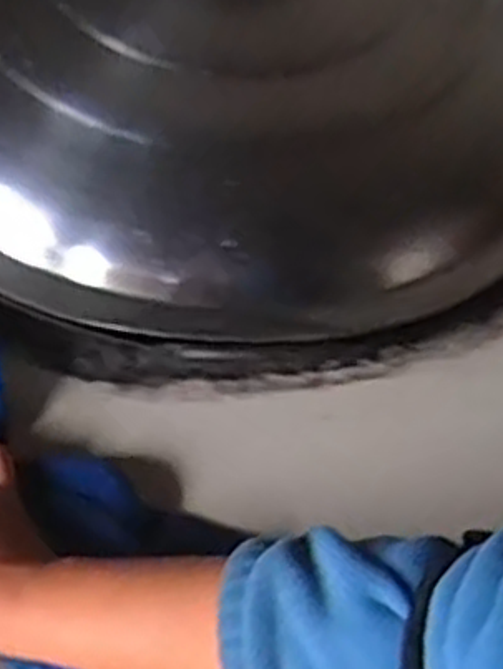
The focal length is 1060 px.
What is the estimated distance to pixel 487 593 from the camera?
343mm

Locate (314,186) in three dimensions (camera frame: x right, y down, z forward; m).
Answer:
(0.038, -0.090, 0.658)

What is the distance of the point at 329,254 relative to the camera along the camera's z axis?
2.155 feet

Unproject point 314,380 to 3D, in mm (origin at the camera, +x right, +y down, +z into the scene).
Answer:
(38, 29, 648)

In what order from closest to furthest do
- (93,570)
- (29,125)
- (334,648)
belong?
(334,648), (93,570), (29,125)

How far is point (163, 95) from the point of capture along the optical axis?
0.622 m

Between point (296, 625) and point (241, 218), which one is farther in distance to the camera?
point (241, 218)

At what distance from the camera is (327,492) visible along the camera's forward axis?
0.669m

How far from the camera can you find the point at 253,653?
0.401 meters

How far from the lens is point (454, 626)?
345 mm

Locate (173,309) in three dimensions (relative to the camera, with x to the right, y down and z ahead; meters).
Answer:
(-0.045, -0.014, 0.607)

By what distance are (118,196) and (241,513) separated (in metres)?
0.197

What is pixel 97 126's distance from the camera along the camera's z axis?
617 millimetres

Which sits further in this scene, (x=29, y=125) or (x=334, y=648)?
(x=29, y=125)

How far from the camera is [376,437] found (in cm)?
67.4

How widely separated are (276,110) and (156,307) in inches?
5.79

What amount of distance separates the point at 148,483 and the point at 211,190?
0.175 meters

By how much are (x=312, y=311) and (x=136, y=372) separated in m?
0.112

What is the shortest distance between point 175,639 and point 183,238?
0.810 feet

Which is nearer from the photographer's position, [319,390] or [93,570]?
[93,570]

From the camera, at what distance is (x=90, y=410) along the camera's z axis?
612 mm

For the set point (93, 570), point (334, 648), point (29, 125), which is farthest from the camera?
point (29, 125)

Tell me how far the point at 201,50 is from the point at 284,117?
64mm
